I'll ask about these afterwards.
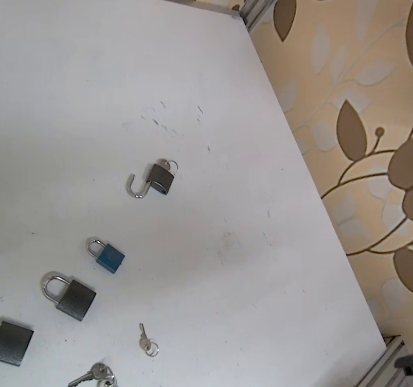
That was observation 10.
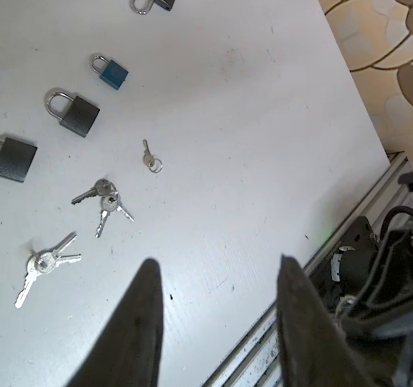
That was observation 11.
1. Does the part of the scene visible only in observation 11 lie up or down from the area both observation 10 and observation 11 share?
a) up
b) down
b) down
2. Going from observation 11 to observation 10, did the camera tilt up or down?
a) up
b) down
a) up
